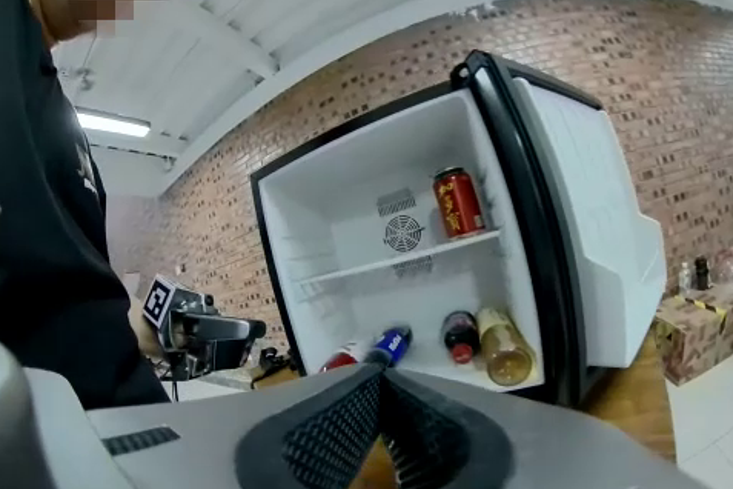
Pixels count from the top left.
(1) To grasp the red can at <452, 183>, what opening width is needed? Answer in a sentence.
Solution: A grasp on the red can at <452, 183> requires a jaw opening of about 7.1 cm.
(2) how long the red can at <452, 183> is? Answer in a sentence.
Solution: Judging from the image, the red can at <452, 183> is about 13.0 cm long.
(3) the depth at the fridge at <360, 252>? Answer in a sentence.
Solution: From where the picture was taken, the fridge at <360, 252> is about 63.3 cm away.
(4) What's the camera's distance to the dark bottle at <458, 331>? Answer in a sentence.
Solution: From the lens, the dark bottle at <458, 331> is about 43.7 cm away.
